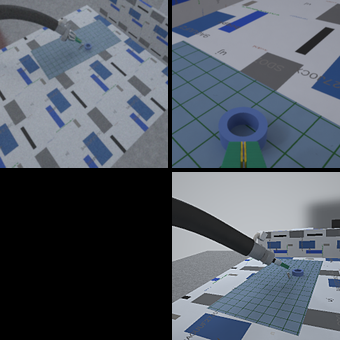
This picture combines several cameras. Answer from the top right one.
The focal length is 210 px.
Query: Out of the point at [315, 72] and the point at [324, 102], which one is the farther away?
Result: the point at [315, 72]
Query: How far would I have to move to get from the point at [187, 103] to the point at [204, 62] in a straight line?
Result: approx. 0.098 metres
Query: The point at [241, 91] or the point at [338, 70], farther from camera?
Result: the point at [338, 70]
